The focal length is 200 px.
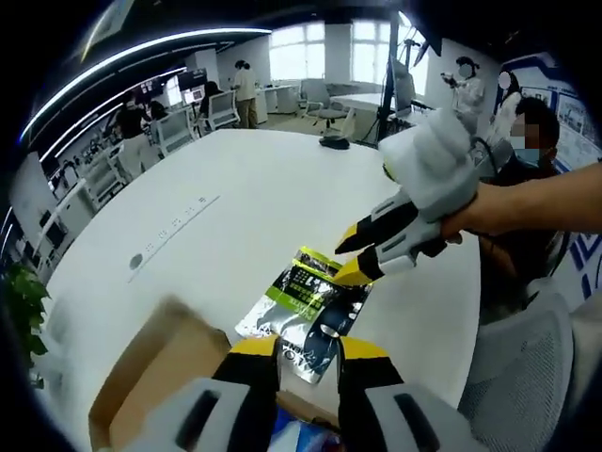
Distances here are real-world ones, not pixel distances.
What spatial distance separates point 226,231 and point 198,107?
10.621 ft

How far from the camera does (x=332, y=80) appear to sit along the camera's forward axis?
308.6 centimetres

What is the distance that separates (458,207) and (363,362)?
5.34 inches

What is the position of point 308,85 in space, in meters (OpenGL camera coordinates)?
(-0.019, 2.653, -2.489)

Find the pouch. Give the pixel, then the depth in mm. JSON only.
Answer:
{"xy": [306, 306], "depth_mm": 245}

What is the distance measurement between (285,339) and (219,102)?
114.02 inches

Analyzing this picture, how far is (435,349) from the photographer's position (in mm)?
196

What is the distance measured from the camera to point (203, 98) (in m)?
1.838

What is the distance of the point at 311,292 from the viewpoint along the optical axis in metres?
0.258

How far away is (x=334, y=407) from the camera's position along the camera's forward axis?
0.164m

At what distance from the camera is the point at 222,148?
642 mm

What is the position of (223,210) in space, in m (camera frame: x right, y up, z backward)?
(-0.182, 0.074, -0.384)

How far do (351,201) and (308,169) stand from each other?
169 millimetres

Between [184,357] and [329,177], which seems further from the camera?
[329,177]

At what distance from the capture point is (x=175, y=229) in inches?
13.91

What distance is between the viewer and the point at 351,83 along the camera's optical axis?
9.841ft

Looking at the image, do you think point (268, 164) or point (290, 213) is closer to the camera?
point (290, 213)

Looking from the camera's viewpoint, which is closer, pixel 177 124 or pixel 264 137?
pixel 264 137

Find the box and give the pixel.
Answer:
(155, 372)
